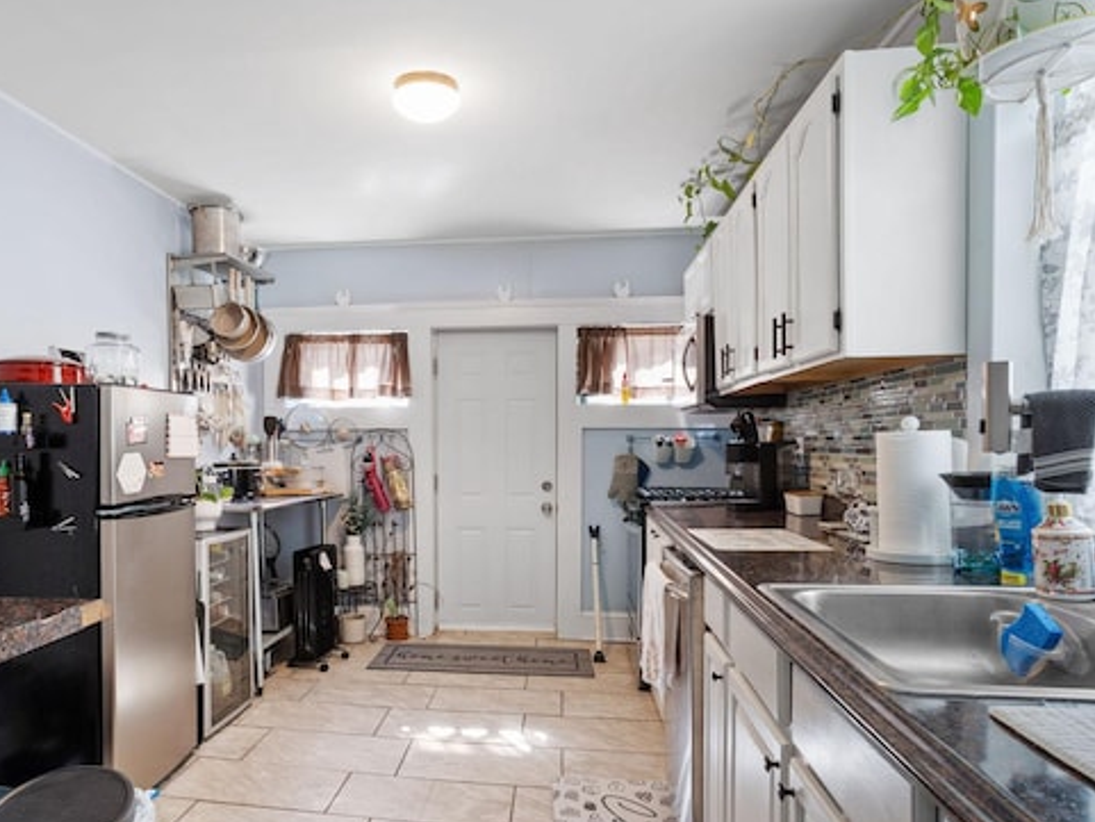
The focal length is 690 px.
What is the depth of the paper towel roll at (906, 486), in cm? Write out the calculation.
Endpoints: (916, 427), (908, 564)
True span ≈ 34.4 cm
Span in the image = sqrt((916 - 908)^2 + (564 - 427)^2) = 137 px
Depth = focal length * true span / span in the image = 690 * 34.4 / 137 = 173.3 cm
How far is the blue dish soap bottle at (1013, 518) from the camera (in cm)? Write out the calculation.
Endpoints: (1012, 466), (1025, 586)
True span ≈ 25.2 cm
Span in the image = sqrt((1025 - 1012)^2 + (586 - 466)^2) = 121 px
Depth = focal length * true span / span in the image = 690 * 25.2 / 121 = 143.7 cm
